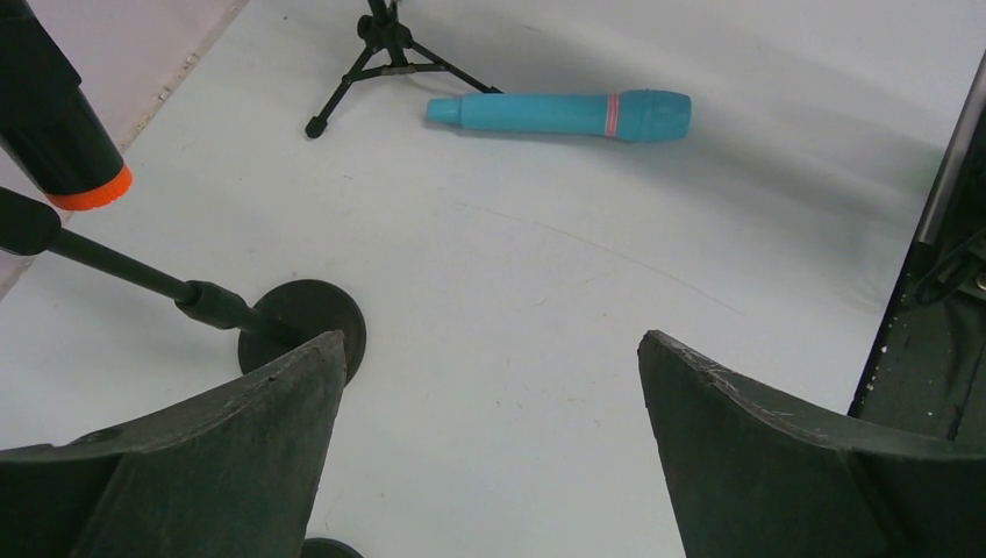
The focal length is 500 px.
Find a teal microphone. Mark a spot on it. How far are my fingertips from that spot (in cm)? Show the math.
Where the fingertips would meet: pixel (491, 344), depth ≈ 14.9 cm
Teal microphone: pixel (642, 115), depth ≈ 42.2 cm
Ahead = object depth - fingertip depth = 42.2 - 14.9 = 27.3 cm
Right of the fingertips ≈ 12.5 cm
Down from the fingertips ≈ -15.8 cm
Total distance = √(ahead² + right² + down²) = √(27.3² + 12.5² + (-15.8)²) = 33.9 cm
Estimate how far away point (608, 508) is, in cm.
37.0
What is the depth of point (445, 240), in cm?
44.8
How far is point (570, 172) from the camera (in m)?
0.455
